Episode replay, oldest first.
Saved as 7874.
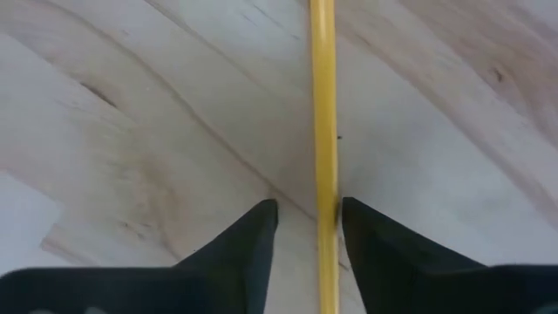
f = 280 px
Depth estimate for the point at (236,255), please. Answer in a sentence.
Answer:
I'd say 64 mm.
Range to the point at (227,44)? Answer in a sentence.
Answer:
The depth is 90 mm.
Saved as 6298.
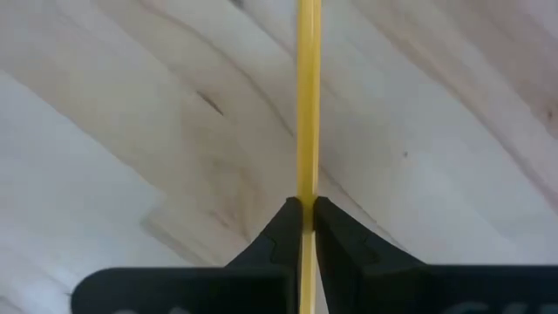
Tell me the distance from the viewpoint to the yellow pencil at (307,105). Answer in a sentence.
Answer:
It's roughly 98 mm from the lens.
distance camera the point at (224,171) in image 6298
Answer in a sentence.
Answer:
It's roughly 124 mm from the lens.
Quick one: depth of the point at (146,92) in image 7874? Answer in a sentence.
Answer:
It's about 93 mm away.
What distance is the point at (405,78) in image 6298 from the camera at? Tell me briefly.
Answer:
114 mm, roughly.
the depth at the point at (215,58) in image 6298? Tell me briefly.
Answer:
Looks like 112 mm.
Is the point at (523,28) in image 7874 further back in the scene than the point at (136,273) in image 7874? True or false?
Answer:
true
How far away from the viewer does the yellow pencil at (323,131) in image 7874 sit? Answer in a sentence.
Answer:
The camera is 96 mm from the yellow pencil at (323,131) in image 7874.
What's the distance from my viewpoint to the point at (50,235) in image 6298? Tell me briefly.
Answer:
Around 131 mm.
